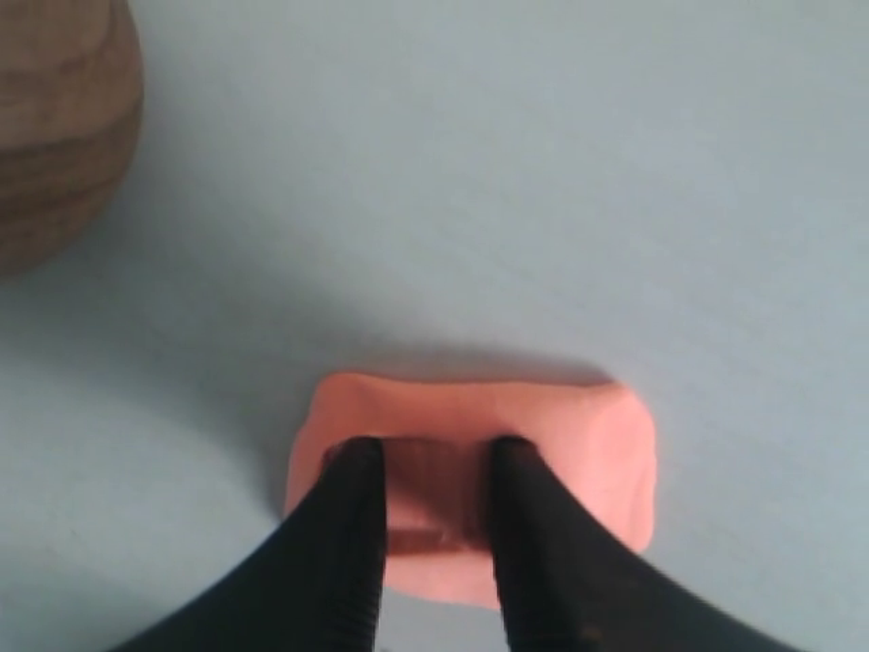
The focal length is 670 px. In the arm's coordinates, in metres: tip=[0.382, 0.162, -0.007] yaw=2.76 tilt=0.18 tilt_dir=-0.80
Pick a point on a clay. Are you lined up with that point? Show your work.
Clay: at (584, 435)
Where the gripper would land: (441, 487)
Error right in the image: about 0.024 m
Error up in the image: about 0.011 m
Image right, in the arm's axes = (cos(yaw), sin(yaw)) = (cos(2.76), sin(2.76)) = (-0.928, 0.372)
Image up, in the arm's axes = (-sin(yaw), cos(yaw)) = (-0.372, -0.928)
Move = error right * image right + error up * image up = 0.024 * (-0.928, 0.372) + 0.011 * (-0.372, -0.928) = (-0.026, -0.001) m
Goal = tip + move = (0.382, 0.162) + (-0.026, -0.001) = (0.356, 0.161) m
Length of the move = sqrt((-0.026)^2 + (-0.001)^2) = 0.026 m
Lined up (within 0.02 m)? 0.026 >= 0.02, so no
